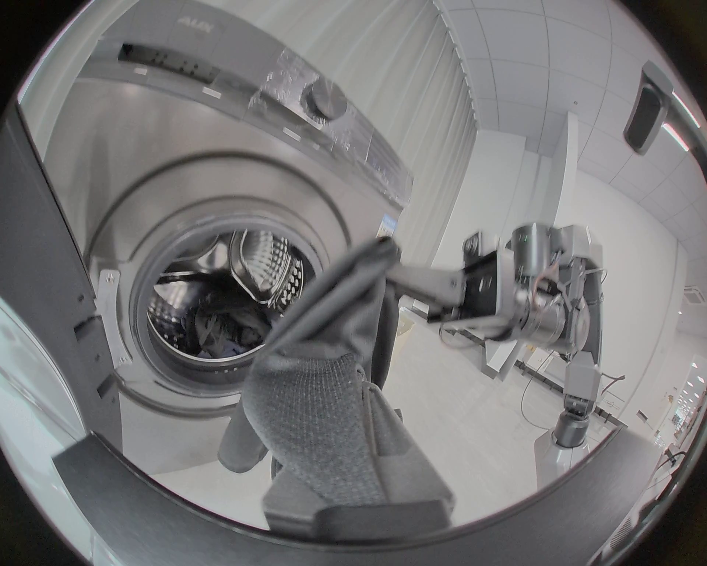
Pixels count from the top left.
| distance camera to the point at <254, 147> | 170 millimetres |
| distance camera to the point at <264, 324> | 426 millimetres |
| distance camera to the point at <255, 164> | 183 millimetres |
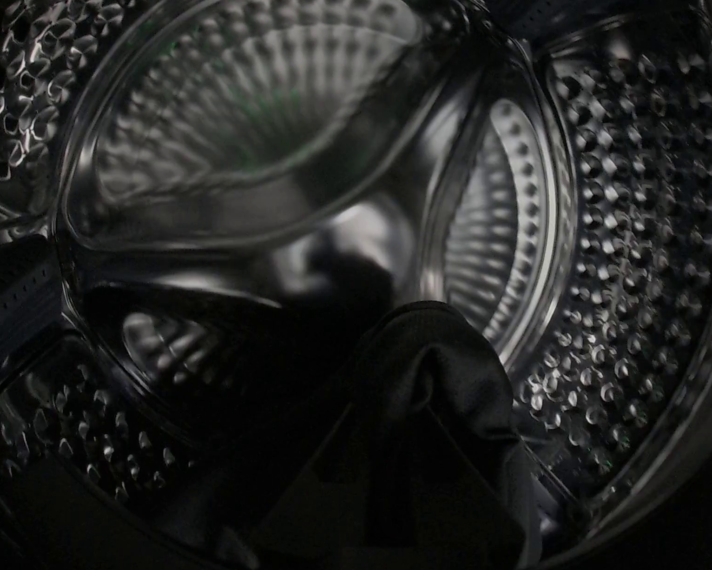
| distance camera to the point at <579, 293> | 202 millimetres |
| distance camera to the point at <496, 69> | 144 millimetres |
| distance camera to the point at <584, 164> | 165 millimetres |
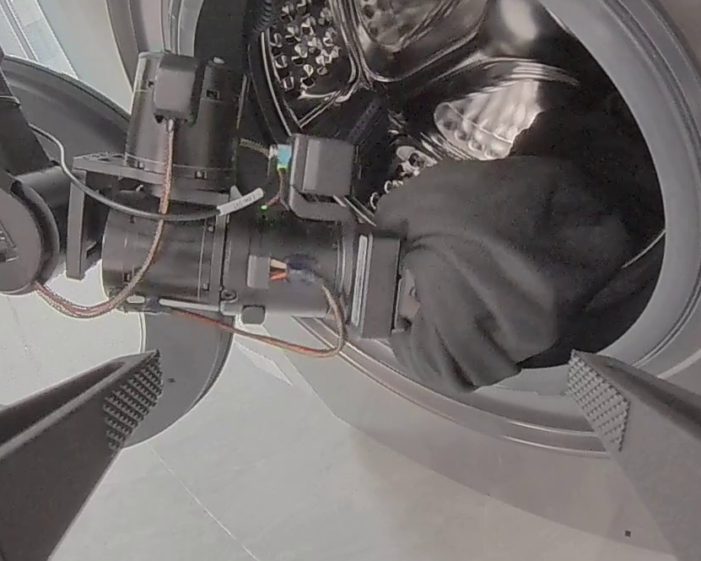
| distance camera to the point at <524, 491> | 448 millimetres |
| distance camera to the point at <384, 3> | 448 millimetres |
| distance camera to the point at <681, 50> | 91 millimetres |
